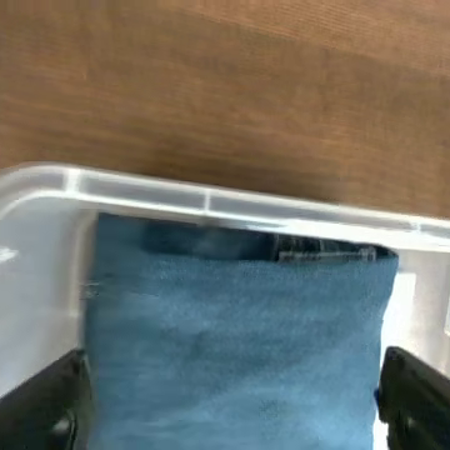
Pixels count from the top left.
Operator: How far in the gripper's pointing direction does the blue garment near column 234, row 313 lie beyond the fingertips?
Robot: Approximately 87mm
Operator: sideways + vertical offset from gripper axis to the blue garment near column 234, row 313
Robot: Left: 3mm and down: 52mm
